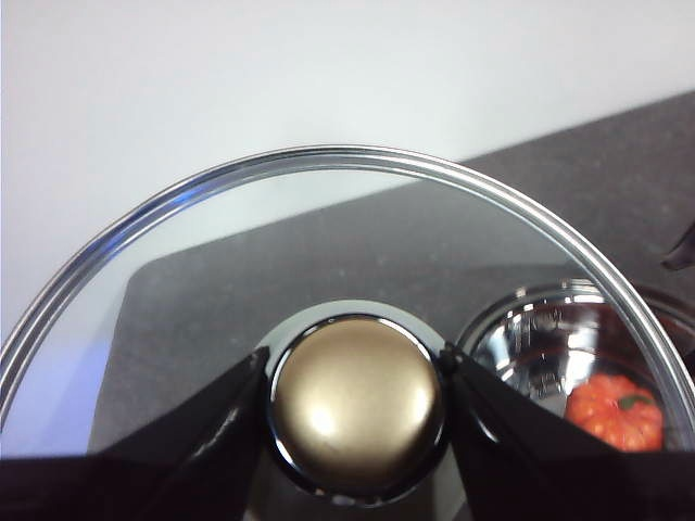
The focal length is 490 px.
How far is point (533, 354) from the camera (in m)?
0.489
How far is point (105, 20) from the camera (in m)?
0.663
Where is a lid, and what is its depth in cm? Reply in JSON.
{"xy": [268, 246], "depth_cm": 85.7}
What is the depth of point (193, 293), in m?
0.809
